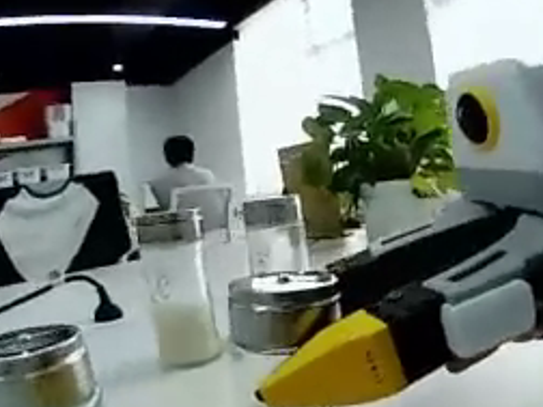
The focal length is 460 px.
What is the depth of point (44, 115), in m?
4.365
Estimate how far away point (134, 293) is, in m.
0.667
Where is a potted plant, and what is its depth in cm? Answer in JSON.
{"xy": [380, 147], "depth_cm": 95.4}
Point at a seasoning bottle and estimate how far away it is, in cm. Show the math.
Position in the image: (171, 233)
Opposite edges: (148, 293), (208, 283)
Size in pixels = sqrt((208 - 148)^2 + (293 - 283)^2) = 61 px
Actual size: about 4.8 cm
Distance from the camera = focal length * actual size / size in pixels = 460 * 4.8 / 61 = 36.2 cm
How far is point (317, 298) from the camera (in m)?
0.166
